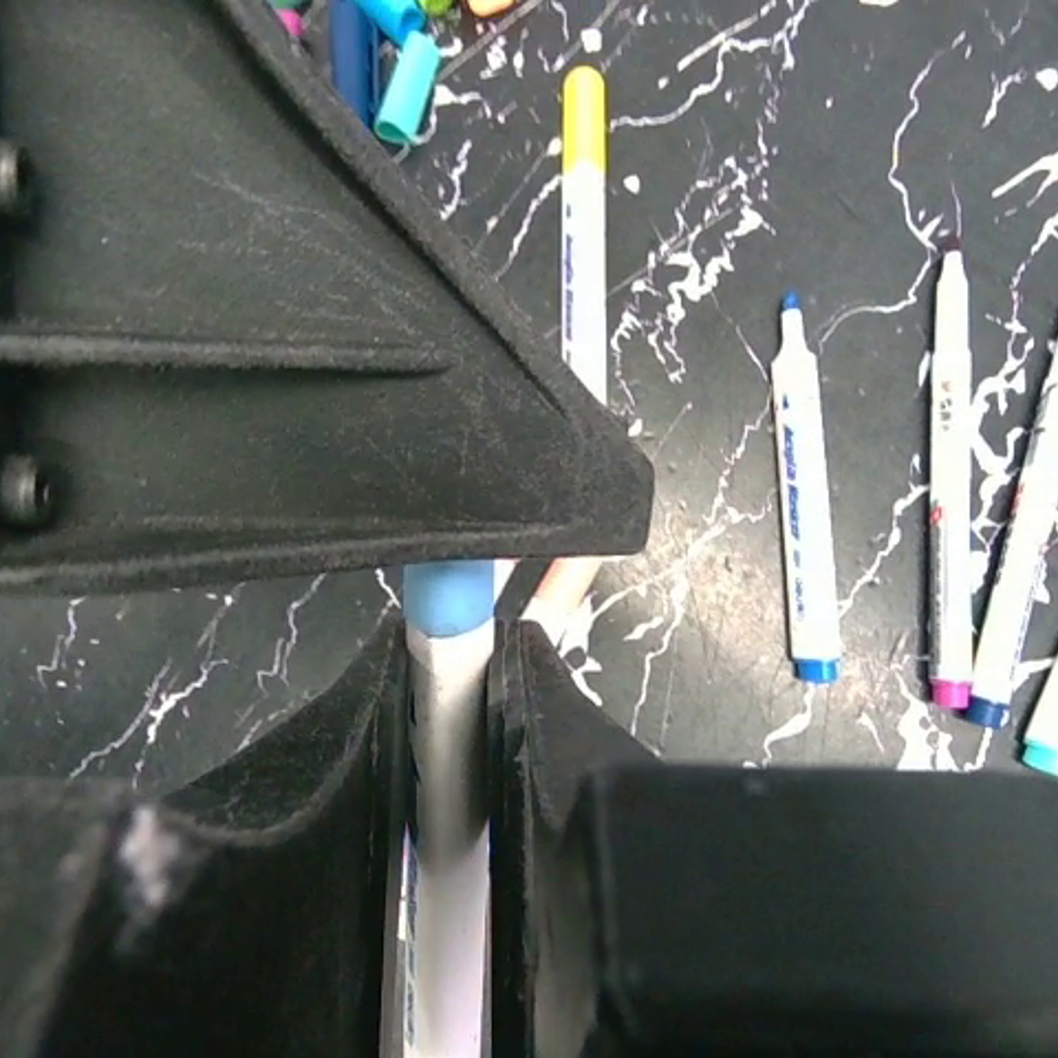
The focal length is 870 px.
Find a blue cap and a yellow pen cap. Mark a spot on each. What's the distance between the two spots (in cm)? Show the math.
Blue cap: at (981, 710), depth ≈ 23.4 cm
Yellow pen cap: at (585, 89), depth ≈ 25.6 cm
Gap across the image ≈ 20.9 cm
Depth gap = 25.6 - 23.4 = 2.2 cm
Distance = √(gap across the image² + depth gap²) = √(20.9² + 2.2²) = 21.0 cm
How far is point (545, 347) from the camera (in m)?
0.103
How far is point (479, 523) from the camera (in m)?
0.106
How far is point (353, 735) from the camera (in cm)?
9.1
